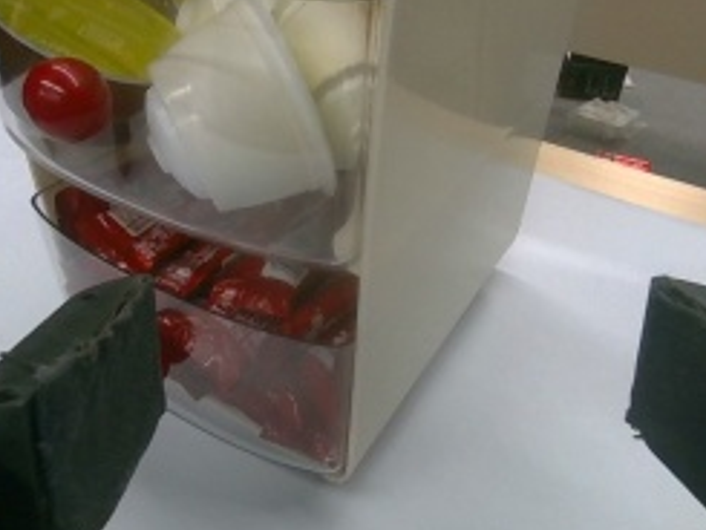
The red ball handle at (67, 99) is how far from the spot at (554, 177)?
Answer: 35.4 cm
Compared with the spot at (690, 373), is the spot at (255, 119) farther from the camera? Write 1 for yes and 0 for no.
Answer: 1
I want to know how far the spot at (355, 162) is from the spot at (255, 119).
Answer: About 2.4 cm.
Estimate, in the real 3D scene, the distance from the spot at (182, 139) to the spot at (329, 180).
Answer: About 3.5 cm.
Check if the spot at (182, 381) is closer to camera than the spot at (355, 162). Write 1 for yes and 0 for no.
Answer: 0
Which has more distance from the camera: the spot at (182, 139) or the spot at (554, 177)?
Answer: My answer is the spot at (554, 177).
